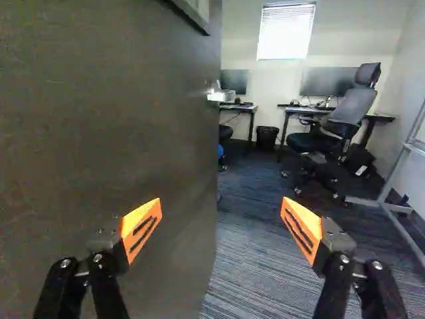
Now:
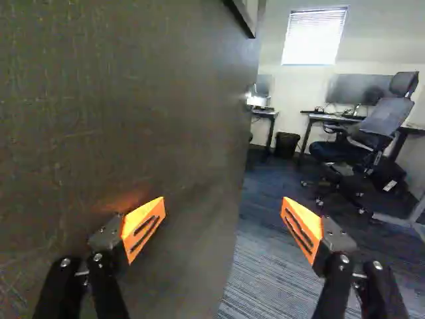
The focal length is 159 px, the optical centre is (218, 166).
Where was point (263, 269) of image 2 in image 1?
[246, 257]
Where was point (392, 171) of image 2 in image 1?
[362, 157]
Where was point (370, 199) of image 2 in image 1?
[343, 183]
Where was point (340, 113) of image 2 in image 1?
[313, 105]
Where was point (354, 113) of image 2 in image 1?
[327, 105]
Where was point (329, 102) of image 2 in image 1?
[303, 94]
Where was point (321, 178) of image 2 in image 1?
[300, 168]
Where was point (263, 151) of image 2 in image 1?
[246, 146]
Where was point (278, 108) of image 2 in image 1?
[256, 103]
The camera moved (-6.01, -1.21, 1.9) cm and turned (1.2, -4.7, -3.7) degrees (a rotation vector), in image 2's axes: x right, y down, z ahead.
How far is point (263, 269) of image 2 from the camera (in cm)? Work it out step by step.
In image 1: (246, 257)
Lens distortion: small
Corrected for the turn = (246, 257) rotated by (-1.2, 4.7, 3.7) degrees = (254, 265)
Shift in x = 254 - 263 = -9 px, too small to triangulate
Depth by eye ≈ 100.6 cm
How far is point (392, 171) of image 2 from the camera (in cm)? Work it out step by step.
In image 1: (362, 157)
Lens distortion: too large to triangulate
Depth by eye ≈ 188.8 cm
